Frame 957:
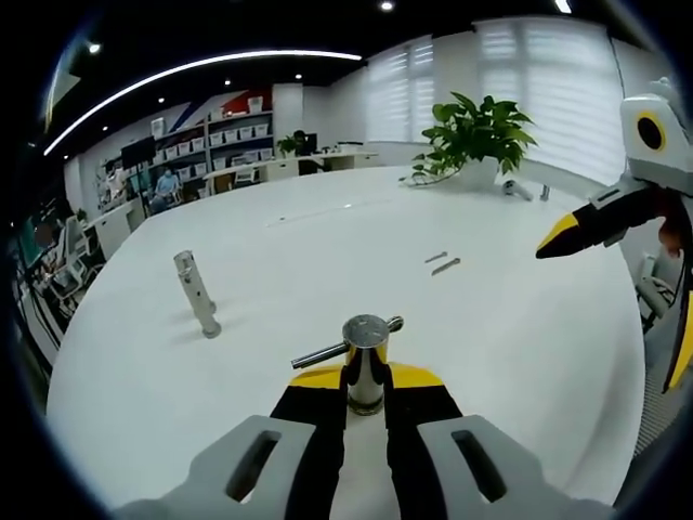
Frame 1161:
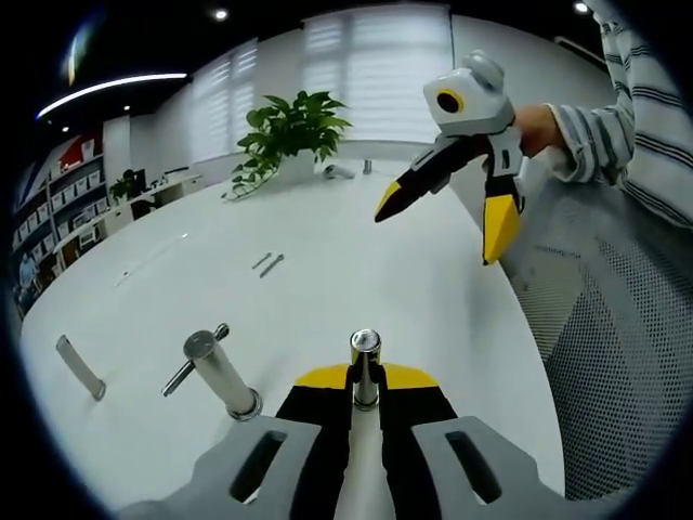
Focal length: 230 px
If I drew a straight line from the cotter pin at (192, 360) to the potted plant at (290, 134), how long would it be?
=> 0.75 m
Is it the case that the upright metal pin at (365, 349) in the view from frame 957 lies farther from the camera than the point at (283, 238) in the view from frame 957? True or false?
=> False
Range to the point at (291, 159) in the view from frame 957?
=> 2.51 m
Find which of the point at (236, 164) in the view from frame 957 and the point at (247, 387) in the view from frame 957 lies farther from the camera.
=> The point at (236, 164) in the view from frame 957
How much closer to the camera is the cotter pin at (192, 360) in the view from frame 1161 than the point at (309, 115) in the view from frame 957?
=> 4.29 m
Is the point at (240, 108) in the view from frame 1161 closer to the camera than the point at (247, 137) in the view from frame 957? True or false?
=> True
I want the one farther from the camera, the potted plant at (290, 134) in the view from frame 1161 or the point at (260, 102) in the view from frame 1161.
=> The point at (260, 102) in the view from frame 1161
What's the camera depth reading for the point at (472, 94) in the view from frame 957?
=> 1.87 m
